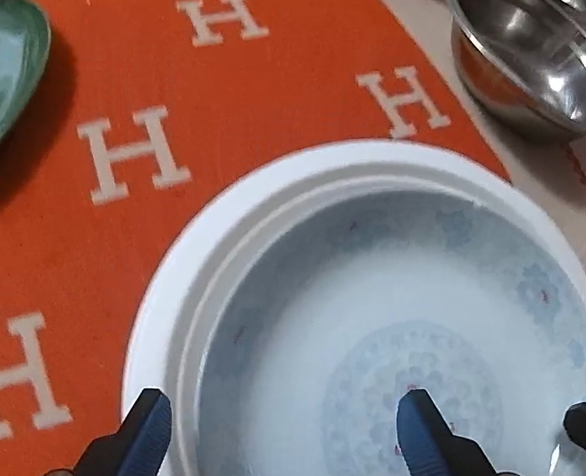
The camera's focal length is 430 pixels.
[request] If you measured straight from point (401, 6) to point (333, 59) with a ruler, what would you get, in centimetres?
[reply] 9.9 centimeters.
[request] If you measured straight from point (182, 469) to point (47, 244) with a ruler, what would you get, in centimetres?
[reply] 11.2 centimeters.
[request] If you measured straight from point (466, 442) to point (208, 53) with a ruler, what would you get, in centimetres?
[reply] 22.6 centimeters.
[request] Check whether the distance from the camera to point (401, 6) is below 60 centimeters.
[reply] Yes.
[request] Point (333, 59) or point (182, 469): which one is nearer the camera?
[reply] Point (182, 469).
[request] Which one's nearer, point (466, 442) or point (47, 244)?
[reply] Point (466, 442).
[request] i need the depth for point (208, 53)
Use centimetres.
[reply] 22.8 centimeters.
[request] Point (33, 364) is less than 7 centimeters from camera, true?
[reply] No.
